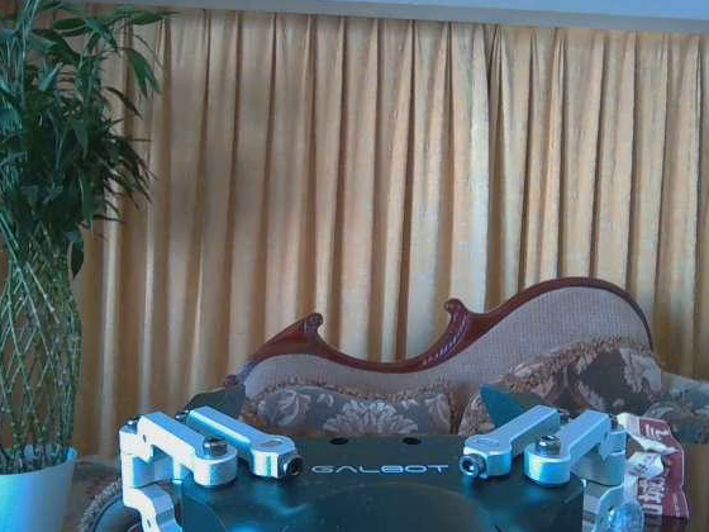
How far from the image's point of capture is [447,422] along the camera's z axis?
1.73 metres

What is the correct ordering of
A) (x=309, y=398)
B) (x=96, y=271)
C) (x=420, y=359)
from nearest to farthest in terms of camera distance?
(x=309, y=398)
(x=420, y=359)
(x=96, y=271)

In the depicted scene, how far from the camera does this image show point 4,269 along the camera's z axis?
2378mm

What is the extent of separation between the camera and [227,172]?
248.7cm

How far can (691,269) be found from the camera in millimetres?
2603

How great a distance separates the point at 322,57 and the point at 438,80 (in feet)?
1.96

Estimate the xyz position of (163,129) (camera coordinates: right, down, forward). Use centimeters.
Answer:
(-95.1, -67.8, 246.4)

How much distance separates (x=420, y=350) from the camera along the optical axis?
8.163 feet

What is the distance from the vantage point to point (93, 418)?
2408 millimetres

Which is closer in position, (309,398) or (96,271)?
(309,398)

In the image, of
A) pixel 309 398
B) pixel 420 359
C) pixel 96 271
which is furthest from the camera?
pixel 96 271

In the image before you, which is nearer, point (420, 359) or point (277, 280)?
point (420, 359)

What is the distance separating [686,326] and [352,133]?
1973 millimetres

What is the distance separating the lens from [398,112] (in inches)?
99.78

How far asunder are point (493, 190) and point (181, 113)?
1.61 meters

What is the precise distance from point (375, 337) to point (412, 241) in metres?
0.52

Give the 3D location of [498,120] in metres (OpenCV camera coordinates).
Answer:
(0.731, -0.739, 2.580)

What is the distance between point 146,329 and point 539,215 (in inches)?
81.70

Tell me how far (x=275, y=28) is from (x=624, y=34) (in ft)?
5.89

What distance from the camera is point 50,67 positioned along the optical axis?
1.67 m

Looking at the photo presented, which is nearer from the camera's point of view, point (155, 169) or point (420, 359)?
point (420, 359)

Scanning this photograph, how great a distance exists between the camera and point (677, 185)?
264.1cm

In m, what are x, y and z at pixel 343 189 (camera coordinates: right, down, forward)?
(-0.056, -0.384, 2.519)
